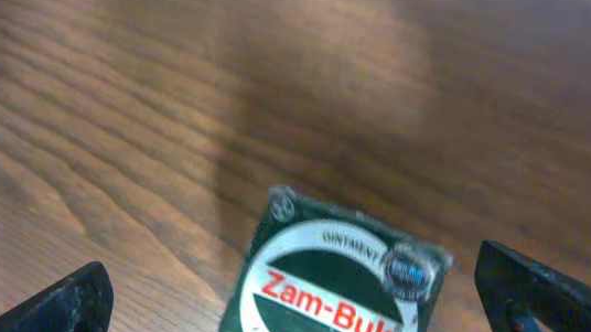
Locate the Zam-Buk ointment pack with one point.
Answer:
(335, 287)

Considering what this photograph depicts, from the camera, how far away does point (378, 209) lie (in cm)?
13.9

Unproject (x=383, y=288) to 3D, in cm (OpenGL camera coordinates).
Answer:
(2.7, -3.8, -11.3)

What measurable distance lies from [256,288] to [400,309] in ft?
0.149

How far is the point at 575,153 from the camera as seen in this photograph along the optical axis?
5.21 inches

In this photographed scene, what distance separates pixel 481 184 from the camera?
13.5 centimetres

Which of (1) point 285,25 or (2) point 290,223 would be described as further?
(1) point 285,25

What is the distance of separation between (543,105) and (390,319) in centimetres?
9.8

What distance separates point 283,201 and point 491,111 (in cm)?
8.7

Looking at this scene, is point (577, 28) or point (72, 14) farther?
point (72, 14)

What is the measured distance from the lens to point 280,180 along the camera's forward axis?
146mm

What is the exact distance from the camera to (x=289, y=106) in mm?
151

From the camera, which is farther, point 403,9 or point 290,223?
point 403,9

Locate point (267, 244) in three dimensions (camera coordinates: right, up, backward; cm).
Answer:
(-0.9, -2.6, -12.0)

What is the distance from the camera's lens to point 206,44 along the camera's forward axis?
6.35 inches

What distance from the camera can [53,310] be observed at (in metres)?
0.073

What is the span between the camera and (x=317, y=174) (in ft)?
0.475

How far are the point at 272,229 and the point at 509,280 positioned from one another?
6.8 cm
